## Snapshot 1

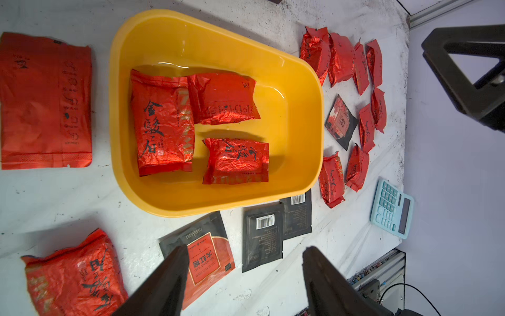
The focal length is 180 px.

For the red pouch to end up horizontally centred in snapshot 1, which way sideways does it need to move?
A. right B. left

A. right

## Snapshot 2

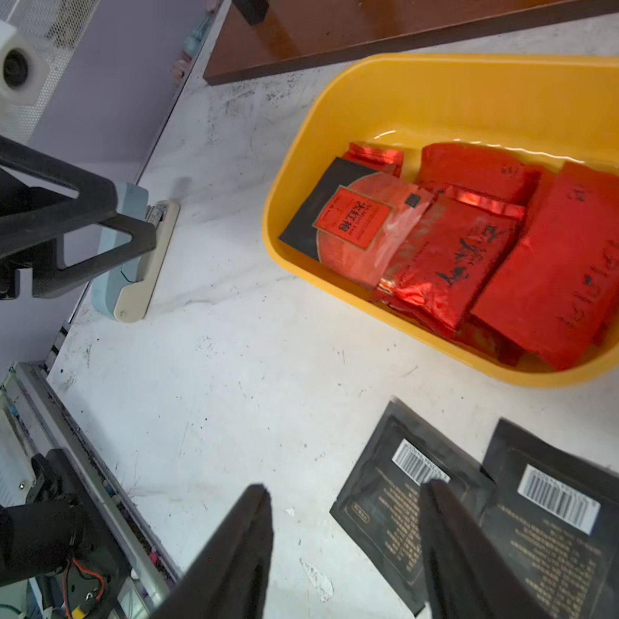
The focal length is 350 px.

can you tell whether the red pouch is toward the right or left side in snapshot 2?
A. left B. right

B. right

